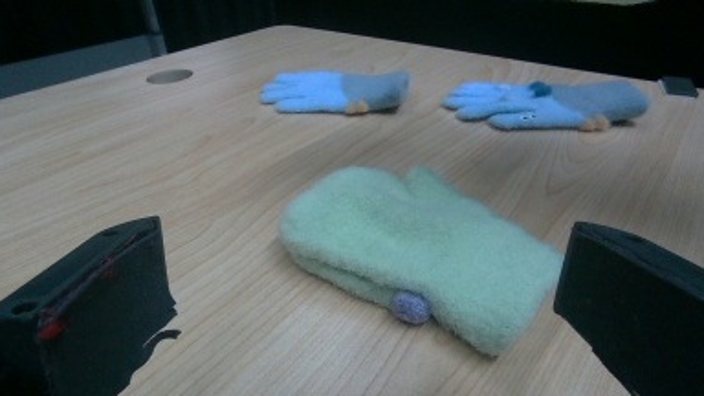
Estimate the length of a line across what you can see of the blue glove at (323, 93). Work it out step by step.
Actual size ~ 12.8 cm
Edge pixels: (261, 93), (406, 93)
Apparent size = 406 - 261 = 145 px
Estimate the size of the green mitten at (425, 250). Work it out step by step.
Actual size ~ 10.4 cm
Edge pixels: (309, 190), (535, 307)
Apparent size = sqrt((535 - 309)**2 + (307 - 190)**2) = 254 px
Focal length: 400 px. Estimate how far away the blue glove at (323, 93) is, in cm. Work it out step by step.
Depth = focal length * actual size / apparent size = 400 * 12.8 / 145 = 35.3 cm
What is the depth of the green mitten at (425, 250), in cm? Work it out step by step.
Depth = focal length * actual size / apparent size = 400 * 10.4 / 254 = 16.4 cm
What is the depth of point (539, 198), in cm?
22.3
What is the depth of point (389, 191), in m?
0.190
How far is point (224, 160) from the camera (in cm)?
27.3
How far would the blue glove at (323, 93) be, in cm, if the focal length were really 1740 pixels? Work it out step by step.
Depth = focal length * actual size / apparent size = 1740 * 12.8 / 145 = 153.6 cm
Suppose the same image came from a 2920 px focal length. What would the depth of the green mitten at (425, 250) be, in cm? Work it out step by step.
Depth = focal length * actual size / apparent size = 2920 * 10.4 / 254 = 119.6 cm
